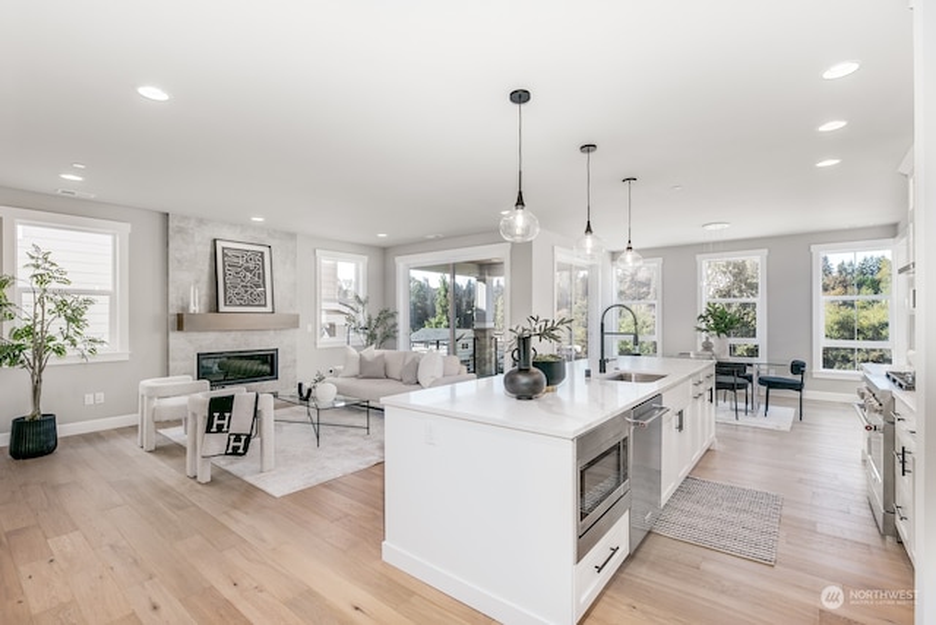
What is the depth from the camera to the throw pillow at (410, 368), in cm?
564.5
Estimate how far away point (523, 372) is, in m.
2.31
